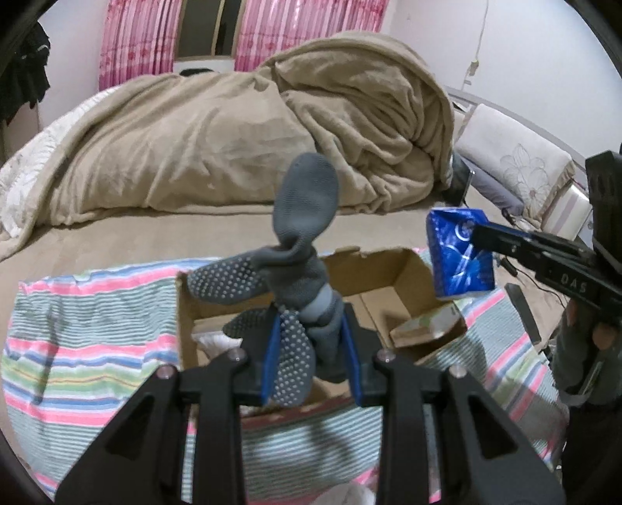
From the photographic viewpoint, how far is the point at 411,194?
540mm

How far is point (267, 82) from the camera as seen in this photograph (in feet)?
1.52

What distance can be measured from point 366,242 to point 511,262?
19.45 inches

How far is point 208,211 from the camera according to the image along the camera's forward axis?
383mm

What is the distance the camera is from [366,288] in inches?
11.19

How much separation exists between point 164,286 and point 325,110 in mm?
397

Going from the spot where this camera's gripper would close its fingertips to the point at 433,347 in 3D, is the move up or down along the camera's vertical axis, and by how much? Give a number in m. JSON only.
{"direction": "down", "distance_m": 0.071}

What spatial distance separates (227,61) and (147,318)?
9.117 feet

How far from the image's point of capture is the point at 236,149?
353mm

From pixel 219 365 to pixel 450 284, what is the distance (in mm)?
161

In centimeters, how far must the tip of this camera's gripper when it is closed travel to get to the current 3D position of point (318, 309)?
2.8

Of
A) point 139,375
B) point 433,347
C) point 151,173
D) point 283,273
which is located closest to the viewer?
point 283,273

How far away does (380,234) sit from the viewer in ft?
1.50

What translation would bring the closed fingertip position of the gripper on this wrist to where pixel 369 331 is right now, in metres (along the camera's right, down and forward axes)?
(0.025, -0.001, -0.037)

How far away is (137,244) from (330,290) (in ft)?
1.10

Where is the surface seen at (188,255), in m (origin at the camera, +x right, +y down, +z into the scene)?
(-0.174, 0.006, 0.313)

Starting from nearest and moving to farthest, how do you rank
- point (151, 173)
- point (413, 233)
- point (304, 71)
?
point (151, 173), point (304, 71), point (413, 233)

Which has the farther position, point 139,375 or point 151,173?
point 151,173

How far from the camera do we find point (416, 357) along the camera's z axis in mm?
221

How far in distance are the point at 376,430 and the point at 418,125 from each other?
567 millimetres

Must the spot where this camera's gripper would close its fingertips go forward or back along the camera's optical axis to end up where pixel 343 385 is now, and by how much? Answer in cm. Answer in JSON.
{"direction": "forward", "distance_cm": 6.8}

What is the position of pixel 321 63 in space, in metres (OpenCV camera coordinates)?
(0.024, -0.369, 0.363)

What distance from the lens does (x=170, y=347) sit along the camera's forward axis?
0.599ft

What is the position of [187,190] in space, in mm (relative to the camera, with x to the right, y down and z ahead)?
(-203, -101, 351)

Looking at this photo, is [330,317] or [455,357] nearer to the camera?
[330,317]

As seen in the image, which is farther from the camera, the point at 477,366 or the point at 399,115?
the point at 399,115

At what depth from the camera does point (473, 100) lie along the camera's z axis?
1.21m
